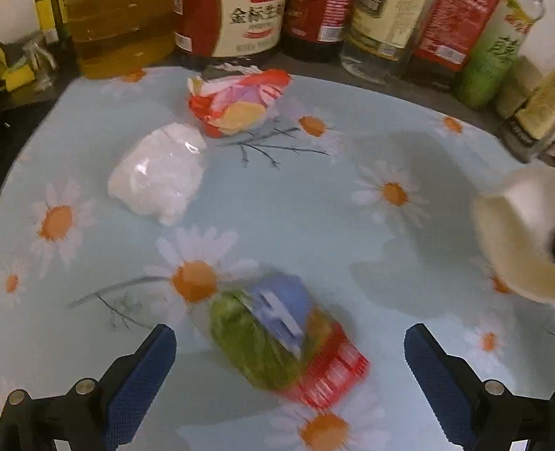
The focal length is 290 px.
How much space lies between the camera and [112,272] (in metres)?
0.134

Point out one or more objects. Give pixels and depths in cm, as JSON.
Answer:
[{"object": "white crumpled wad", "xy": [158, 179], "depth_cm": 12.3}, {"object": "white paper bag", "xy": [529, 240], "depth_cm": 9.4}]

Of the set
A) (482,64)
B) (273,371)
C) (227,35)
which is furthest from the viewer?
(482,64)

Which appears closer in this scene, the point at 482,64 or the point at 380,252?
the point at 380,252

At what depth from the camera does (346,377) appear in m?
0.110

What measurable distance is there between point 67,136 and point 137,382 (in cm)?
20.3

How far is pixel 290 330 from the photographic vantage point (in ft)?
0.363

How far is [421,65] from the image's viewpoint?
23.4 cm

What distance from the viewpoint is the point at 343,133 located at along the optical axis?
19.9cm

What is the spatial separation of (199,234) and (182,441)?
106 mm

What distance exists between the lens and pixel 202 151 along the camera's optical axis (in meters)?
0.145

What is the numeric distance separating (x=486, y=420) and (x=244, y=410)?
0.330 feet

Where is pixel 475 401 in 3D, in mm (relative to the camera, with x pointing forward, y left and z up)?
(54, -55, -48)

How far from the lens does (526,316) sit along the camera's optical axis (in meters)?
0.143

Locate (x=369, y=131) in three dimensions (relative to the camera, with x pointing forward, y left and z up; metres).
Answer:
(0.204, -0.070, 0.073)

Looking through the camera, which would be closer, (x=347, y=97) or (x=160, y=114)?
(x=160, y=114)

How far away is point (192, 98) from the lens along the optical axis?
16.4 cm
